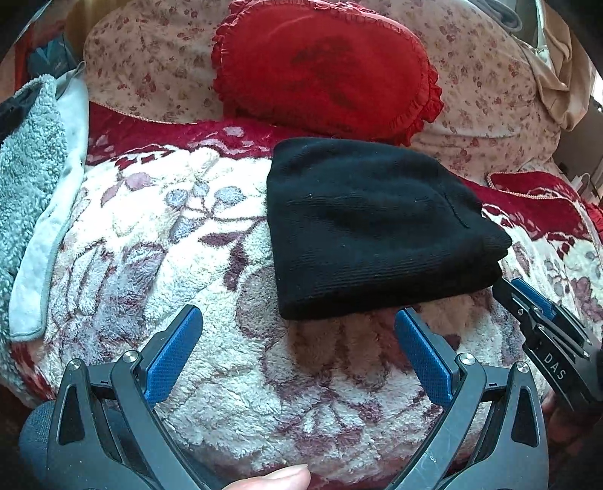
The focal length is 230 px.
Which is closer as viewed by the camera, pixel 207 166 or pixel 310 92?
pixel 207 166

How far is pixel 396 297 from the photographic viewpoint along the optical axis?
125 millimetres

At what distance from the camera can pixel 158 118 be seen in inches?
14.84

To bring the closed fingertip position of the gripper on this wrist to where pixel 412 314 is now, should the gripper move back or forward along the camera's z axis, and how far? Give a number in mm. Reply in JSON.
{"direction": "back", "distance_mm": 30}

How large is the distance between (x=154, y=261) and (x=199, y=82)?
432mm

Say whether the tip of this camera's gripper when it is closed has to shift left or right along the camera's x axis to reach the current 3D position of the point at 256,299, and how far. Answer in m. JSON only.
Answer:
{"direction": "left", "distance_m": 0.027}

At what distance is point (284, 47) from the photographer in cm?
25.9

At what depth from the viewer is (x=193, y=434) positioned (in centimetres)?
9.5

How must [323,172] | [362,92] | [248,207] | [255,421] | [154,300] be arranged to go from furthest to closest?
[362,92] > [248,207] > [323,172] > [154,300] > [255,421]

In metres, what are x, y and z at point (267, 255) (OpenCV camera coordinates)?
(-0.022, 0.006, 0.165)

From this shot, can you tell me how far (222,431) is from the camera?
0.101 meters

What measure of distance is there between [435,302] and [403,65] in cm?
37.8

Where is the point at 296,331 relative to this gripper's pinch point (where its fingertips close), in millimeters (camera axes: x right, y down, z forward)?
(-1, 18, 7)

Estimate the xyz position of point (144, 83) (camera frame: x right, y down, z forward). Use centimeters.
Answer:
(-35.9, -37.9, 34.7)

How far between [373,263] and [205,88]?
0.484 meters

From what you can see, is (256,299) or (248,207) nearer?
(256,299)

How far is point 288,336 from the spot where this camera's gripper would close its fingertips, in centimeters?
2.2

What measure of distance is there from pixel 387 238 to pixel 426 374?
0.272 feet

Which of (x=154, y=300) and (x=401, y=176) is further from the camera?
(x=401, y=176)

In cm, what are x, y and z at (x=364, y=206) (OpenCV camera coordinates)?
(4.2, -2.6, 14.2)

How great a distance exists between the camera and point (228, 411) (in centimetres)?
10.8

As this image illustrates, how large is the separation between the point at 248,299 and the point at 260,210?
3.07 inches

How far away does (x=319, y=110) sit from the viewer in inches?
12.79

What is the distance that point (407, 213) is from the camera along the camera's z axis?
143mm

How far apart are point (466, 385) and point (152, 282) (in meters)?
0.180

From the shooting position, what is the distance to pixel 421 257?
12.1cm

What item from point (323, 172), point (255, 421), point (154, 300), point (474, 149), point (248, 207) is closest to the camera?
point (255, 421)
